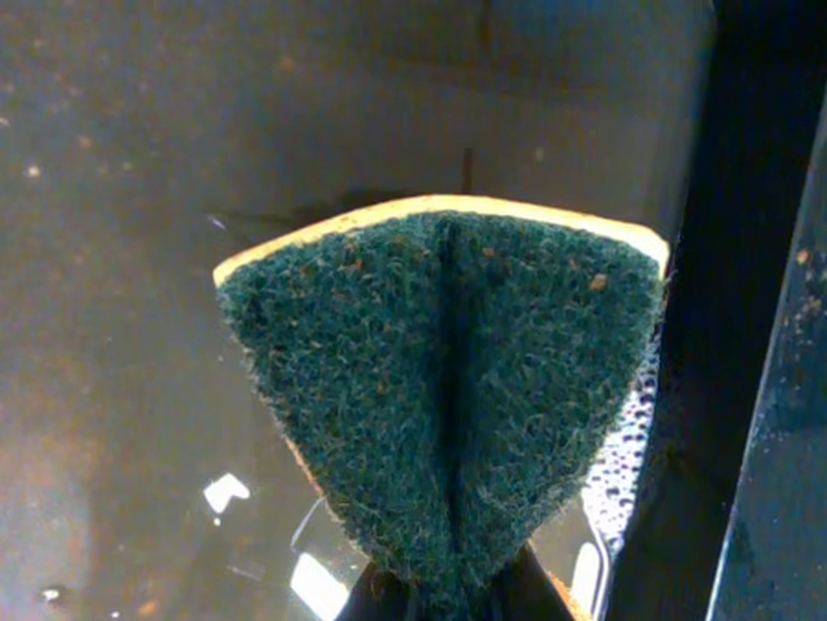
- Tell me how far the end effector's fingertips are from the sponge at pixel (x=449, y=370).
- 35mm.
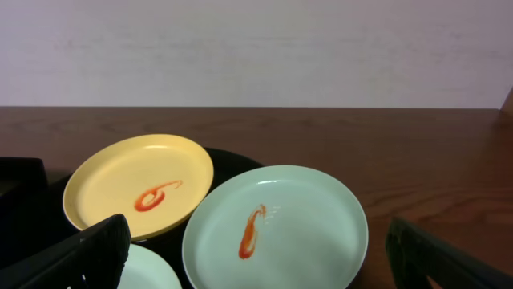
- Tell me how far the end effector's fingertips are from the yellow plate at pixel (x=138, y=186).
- 300mm.
